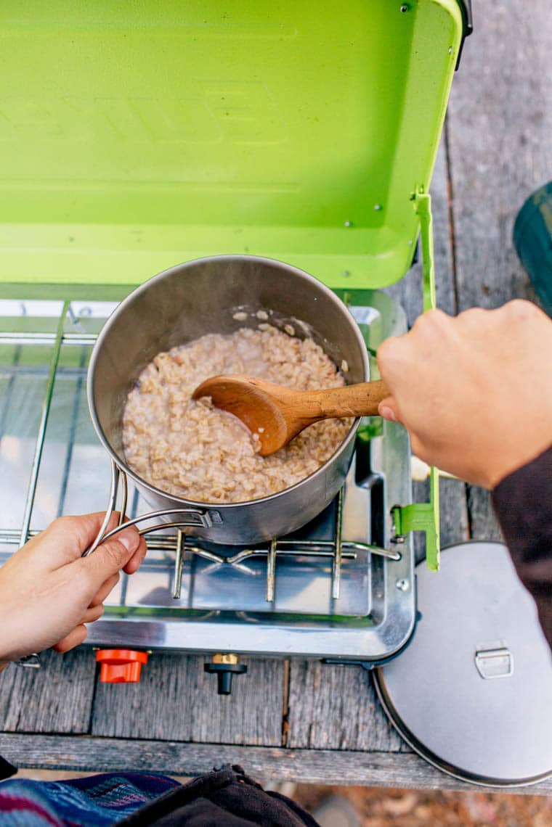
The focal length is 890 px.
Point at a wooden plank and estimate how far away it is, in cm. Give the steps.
Pixel: (193, 704)
Opposite edges: (94, 705), (282, 702)
Span in pixels = √((282 - 94)² + (705 - 702)²) = 188 px
True span ≈ 14.0 cm
Depth = focal length × true span / span in pixels = 890 × 14.0 / 188 = 66.3 cm
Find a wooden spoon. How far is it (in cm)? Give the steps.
Pixel: (286, 406)
Opposite edges: (192, 396), (389, 395)
Span in pixels = √((389 - 192)² + (396 - 395)²) = 197 px
True span ≈ 12.2 cm
Depth = focal length × true span / span in pixels = 890 × 12.2 / 197 = 55.1 cm
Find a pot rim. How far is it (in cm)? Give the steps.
Pixel: (160, 278)
Opposite edges: (96, 432), (354, 321)
Span in pixels = √((354 - 96)² + (432 - 321)²) = 281 px
True span ≈ 17.1 cm
Depth = focal length × true span / span in pixels = 890 × 17.1 / 281 = 54.2 cm
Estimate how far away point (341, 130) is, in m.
0.57
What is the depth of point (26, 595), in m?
0.49
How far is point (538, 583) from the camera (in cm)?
44.5
